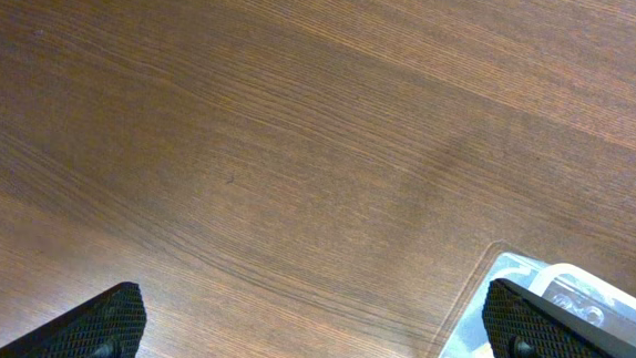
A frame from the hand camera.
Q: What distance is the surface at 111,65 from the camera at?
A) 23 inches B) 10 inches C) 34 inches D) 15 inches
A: D
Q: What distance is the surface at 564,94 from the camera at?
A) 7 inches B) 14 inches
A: B
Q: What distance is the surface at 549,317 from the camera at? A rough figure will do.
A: 3 inches
